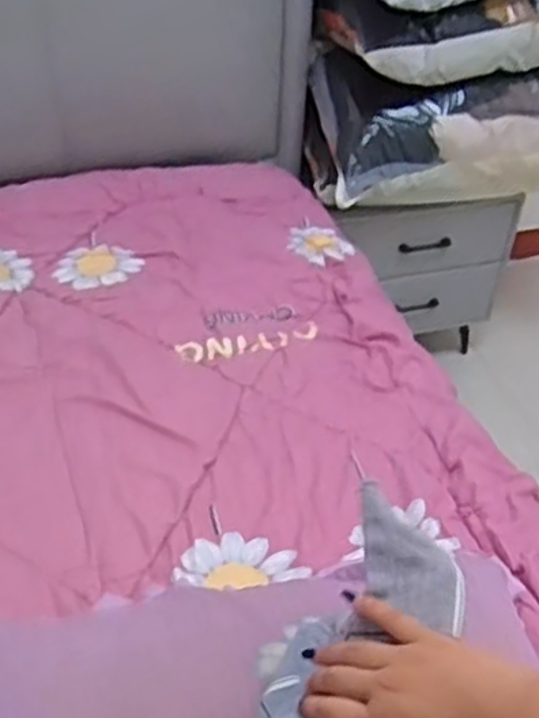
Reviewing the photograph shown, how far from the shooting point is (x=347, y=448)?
1217 mm

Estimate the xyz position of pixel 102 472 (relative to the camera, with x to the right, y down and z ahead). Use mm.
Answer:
(-229, 159, 1158)

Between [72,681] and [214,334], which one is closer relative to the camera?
[72,681]

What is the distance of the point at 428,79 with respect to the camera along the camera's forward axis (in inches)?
66.51

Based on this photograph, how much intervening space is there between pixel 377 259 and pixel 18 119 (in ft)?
2.49

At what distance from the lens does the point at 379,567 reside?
0.51 metres

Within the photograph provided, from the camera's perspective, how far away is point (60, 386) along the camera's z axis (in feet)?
4.19

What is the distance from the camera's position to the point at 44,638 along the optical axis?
0.82 m

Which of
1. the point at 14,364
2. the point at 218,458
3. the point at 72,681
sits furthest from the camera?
the point at 14,364

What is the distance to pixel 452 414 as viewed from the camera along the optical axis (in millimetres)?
1258

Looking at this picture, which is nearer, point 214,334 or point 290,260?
point 214,334

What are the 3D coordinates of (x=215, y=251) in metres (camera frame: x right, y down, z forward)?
(-0.095, -0.176, 1.581)

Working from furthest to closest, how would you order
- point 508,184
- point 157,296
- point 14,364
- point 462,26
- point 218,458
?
point 508,184
point 462,26
point 157,296
point 14,364
point 218,458

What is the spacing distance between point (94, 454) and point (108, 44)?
0.88 m

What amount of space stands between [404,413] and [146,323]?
0.45m

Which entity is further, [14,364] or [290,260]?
[290,260]

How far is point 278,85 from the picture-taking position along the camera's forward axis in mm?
1796

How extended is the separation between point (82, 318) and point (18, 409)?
0.23 metres

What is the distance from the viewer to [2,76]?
5.542 feet

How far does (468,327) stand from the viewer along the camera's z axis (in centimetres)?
213.3

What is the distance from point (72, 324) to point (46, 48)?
1.884 feet

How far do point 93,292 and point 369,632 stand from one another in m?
1.08

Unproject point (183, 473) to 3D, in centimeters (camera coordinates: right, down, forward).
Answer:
(-12.0, 16.1, 116.1)
